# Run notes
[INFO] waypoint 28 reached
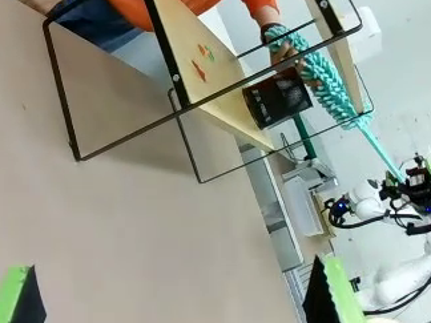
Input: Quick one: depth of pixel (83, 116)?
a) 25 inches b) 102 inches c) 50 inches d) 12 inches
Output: a) 25 inches
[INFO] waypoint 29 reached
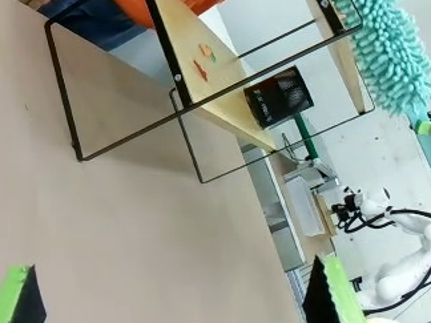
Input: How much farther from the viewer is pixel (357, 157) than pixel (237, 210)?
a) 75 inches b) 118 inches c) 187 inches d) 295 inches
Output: b) 118 inches
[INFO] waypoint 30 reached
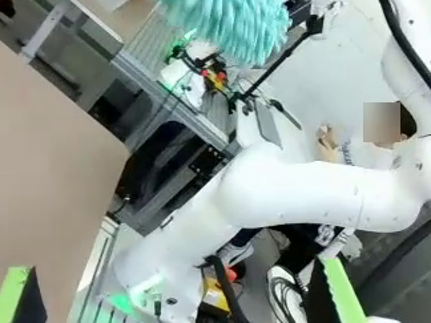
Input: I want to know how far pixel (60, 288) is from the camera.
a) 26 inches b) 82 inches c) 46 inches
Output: a) 26 inches
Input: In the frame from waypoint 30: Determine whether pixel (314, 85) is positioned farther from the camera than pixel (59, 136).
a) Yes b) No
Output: a) Yes
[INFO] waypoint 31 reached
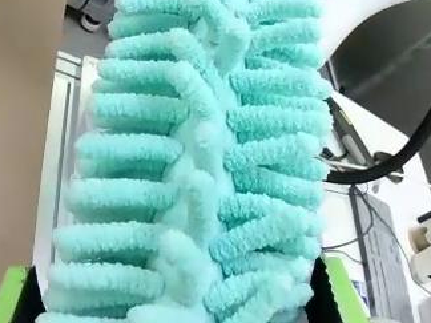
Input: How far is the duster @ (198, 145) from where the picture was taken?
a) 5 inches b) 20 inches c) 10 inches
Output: a) 5 inches
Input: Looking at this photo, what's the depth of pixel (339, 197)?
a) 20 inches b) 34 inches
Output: b) 34 inches
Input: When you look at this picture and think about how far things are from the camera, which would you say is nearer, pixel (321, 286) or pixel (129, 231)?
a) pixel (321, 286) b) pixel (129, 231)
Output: b) pixel (129, 231)
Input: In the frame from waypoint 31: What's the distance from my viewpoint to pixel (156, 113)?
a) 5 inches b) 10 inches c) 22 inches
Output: a) 5 inches
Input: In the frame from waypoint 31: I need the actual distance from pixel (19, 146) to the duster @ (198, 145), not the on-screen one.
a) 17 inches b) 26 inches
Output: a) 17 inches
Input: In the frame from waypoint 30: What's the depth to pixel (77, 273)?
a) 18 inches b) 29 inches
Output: b) 29 inches
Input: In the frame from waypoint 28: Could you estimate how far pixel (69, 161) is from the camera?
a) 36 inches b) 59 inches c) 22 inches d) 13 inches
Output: c) 22 inches
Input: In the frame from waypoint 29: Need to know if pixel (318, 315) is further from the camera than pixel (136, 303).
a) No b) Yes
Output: a) No
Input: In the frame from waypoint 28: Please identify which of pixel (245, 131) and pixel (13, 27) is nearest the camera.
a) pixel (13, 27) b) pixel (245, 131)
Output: a) pixel (13, 27)
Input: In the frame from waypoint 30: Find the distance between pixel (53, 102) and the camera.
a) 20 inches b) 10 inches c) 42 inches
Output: c) 42 inches
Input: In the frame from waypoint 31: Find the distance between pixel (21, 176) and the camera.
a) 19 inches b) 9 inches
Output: a) 19 inches
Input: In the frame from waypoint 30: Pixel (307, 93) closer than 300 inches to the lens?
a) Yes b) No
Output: a) Yes
